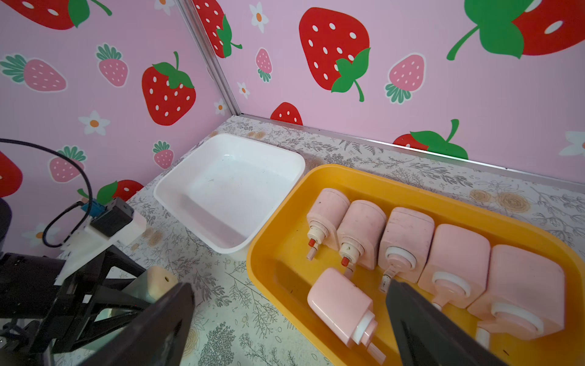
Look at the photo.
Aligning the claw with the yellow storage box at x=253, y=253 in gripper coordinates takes 0.06 m left and 0.16 m down.
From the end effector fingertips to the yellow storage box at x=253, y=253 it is 0.25 m.
